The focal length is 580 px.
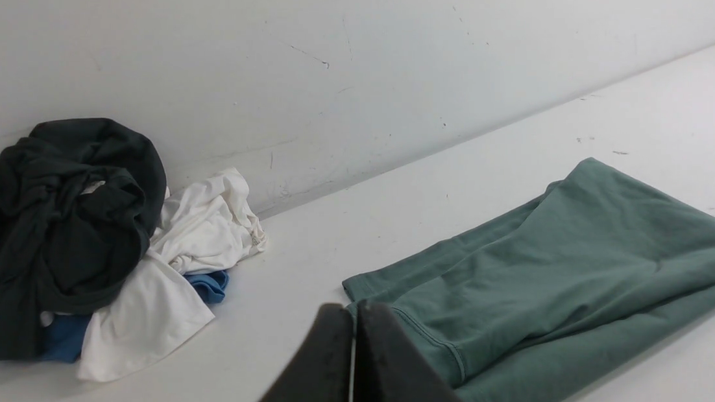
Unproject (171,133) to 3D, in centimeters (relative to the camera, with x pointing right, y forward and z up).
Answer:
(-23.2, 72.7, 8.5)

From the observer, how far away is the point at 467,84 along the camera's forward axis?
85.7 centimetres

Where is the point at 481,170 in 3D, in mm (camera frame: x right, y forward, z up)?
(165, 790, 41)

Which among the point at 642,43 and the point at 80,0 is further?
the point at 642,43

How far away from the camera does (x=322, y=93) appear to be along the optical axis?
776 millimetres

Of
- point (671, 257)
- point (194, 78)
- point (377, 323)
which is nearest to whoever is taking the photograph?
point (377, 323)

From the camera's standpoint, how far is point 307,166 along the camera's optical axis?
32.48 inches

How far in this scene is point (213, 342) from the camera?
62.4 centimetres

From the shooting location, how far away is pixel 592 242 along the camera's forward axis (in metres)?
0.57

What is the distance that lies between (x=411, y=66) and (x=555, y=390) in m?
0.49

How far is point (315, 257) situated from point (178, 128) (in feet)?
0.77

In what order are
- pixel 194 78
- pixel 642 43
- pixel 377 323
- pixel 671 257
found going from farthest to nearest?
1. pixel 642 43
2. pixel 194 78
3. pixel 671 257
4. pixel 377 323

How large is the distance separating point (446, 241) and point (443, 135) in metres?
0.27

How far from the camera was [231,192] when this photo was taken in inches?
29.46

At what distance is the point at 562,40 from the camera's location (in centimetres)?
88.1

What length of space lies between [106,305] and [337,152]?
0.36 meters

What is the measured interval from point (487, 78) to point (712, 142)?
29.8cm

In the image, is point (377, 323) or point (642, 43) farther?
point (642, 43)

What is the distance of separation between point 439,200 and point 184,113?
0.34m

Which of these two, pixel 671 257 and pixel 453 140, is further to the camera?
pixel 453 140

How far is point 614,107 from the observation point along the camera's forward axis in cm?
85.2

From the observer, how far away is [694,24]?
95.9cm

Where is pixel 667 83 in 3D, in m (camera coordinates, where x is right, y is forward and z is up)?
(0.459, 0.884, 0.175)
